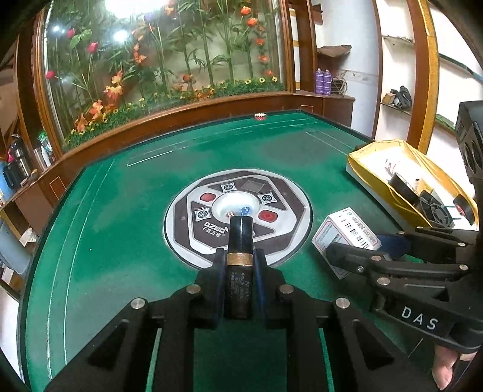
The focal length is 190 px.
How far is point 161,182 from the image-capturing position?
0.308 meters

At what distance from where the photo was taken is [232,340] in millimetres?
119

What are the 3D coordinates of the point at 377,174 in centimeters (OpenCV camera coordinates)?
(22.3, -4.8, 23.8)

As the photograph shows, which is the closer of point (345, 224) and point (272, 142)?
point (345, 224)

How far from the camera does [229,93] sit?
1.121 metres

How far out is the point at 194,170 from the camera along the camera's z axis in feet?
1.080

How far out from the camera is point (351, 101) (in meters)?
1.216

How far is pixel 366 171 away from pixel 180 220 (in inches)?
10.46

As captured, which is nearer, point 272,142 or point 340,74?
point 272,142

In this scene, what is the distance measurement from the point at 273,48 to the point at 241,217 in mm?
1495

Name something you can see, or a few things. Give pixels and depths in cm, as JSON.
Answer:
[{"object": "black cylinder", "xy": [239, 237], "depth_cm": 12.3}]

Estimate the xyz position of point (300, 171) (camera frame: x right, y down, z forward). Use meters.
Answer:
(0.102, -0.053, 0.296)

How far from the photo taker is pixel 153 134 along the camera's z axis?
3.398 feet

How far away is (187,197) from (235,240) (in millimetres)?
168

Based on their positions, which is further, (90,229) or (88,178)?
(88,178)

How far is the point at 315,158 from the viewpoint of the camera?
327 mm

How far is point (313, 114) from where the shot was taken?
56.5 cm

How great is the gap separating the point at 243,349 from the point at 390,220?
23.6 centimetres
